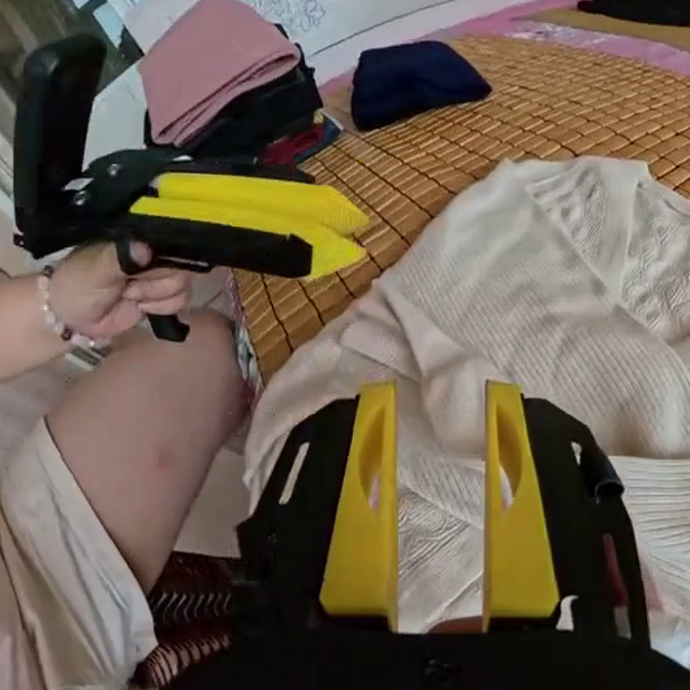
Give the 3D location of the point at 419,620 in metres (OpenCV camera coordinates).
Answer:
(0.042, 0.189, 0.205)

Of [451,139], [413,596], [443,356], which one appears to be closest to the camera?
[413,596]

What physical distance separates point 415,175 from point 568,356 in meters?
0.36

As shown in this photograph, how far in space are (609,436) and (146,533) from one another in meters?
0.50

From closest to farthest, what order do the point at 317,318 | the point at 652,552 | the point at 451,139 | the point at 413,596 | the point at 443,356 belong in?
the point at 652,552 < the point at 413,596 < the point at 443,356 < the point at 317,318 < the point at 451,139

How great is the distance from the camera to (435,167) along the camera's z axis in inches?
19.34

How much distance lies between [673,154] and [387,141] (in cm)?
46.1

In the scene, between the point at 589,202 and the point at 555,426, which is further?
the point at 589,202

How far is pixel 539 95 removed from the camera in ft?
1.68

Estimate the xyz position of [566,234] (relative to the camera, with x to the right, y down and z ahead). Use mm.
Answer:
(216, -118, 316)

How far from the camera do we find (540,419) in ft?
0.28

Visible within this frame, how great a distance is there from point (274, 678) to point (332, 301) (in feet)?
1.29

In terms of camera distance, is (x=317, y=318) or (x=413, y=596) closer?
(x=413, y=596)

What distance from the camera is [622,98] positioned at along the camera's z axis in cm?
42.5

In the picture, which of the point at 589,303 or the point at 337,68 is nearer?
the point at 589,303

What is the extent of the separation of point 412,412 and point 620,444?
0.16 metres

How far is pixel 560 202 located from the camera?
34.5 centimetres

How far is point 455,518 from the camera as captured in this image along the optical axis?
23.3cm

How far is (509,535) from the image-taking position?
6.0cm

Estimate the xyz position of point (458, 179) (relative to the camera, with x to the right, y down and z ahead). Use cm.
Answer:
(14.1, -22.5, 45.0)

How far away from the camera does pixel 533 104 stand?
50.0cm

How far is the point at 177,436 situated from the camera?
45.2 cm

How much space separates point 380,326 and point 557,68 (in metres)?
0.72
